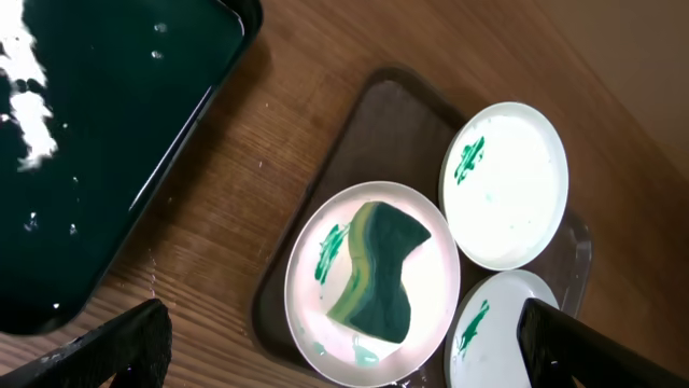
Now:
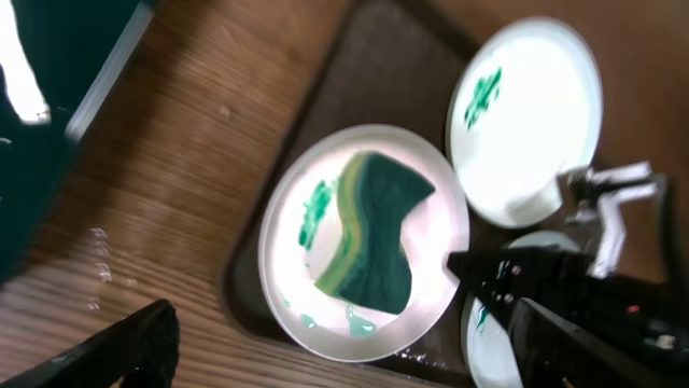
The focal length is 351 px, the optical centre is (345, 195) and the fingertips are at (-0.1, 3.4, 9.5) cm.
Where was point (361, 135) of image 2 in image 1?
[369, 188]
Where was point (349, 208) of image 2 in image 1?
[359, 248]
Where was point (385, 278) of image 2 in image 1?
[389, 310]
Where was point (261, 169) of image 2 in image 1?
[286, 213]
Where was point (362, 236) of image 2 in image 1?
[369, 273]
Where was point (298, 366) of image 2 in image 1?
out of view
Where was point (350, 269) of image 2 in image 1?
[359, 301]
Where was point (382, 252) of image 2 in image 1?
[386, 287]
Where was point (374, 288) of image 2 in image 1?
[378, 318]
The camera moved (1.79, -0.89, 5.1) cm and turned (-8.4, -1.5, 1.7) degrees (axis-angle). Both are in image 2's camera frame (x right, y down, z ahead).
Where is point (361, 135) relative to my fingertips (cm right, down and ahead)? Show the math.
Same point in image 1: (369, 188)
Lens distortion: small
With the camera's turn undone = (369, 188) rotated by (8.4, 1.5, -1.7) degrees = (378, 135)
Parallax in x = 378 - 361 = 17 px
Pixels from centre = 378 - 345 = 33 px
Depth = (focal length · move right - pixels from centre · move ahead) / parallax = (351 · 1.79 - 33 · 5.1) / 17 = (628.29 - 168.3) / 17 = 459.99 / 17 = 27.1 cm
Right of the camera = (x - centre x) · depth / focal length = (361 - 345) · 27.1 / 351 = 1.2 cm
Down from the camera = (y - centre y) · depth / focal length = (135 - 195) · 27.1 / 351 = -4.6 cm
Offset = (right, down, depth) - fingertips = (1.2, -4.6, 27.1) - (-0.1, 3.4, 9.5) = (1.3, -8.0, 17.6) cm
Between the fingers? no
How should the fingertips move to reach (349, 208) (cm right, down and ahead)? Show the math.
Same point in image 1: (359, 248)
Lens distortion: small
With the camera's turn undone = (359, 248) rotated by (8.4, 1.5, -1.7) degrees = (369, 196)
Parallax in x = 369 - 349 = 20 px
Pixels from centre = 369 - 345 = 24 px
Depth = (focal length · move right - pixels from centre · move ahead) / parallax = (351 · 1.79 - 24 · 5.1) / 20 = (628.29 - 122.4) / 20 = 505.89 / 20 = 25.3 cm
Right of the camera = (x - centre x) · depth / focal length = (349 - 345) · 25.3 / 351 = 0.3 cm
Down from the camera = (y - centre y) · depth / focal length = (208 - 195) · 25.3 / 351 = 0.9 cm
Offset = (right, down, depth) - fingertips = (0.3, 0.9, 25.3) - (-0.1, 3.4, 9.5) = (0.4, -2.5, 15.8) cm
Between the fingers? no
